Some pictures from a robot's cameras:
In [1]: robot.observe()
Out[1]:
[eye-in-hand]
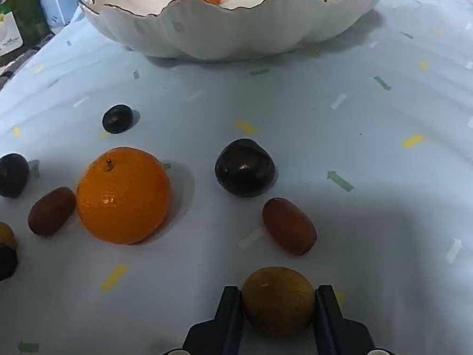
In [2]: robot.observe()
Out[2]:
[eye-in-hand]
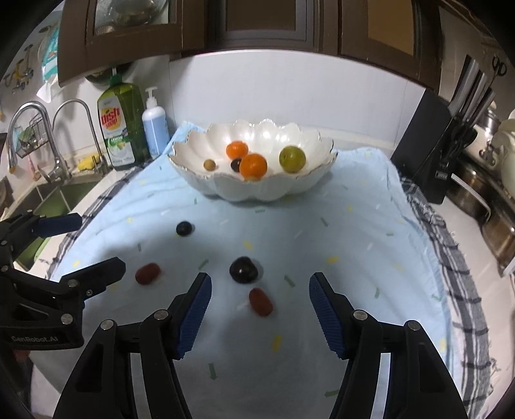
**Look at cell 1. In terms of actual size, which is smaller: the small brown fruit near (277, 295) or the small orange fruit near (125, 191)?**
the small brown fruit

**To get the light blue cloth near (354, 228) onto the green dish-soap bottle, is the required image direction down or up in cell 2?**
up

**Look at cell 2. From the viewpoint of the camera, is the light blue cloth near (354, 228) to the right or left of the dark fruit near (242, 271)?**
right

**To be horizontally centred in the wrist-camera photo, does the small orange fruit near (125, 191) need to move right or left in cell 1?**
right

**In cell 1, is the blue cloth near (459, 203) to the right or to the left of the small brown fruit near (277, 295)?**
right

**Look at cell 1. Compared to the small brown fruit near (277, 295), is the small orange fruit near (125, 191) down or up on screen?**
up

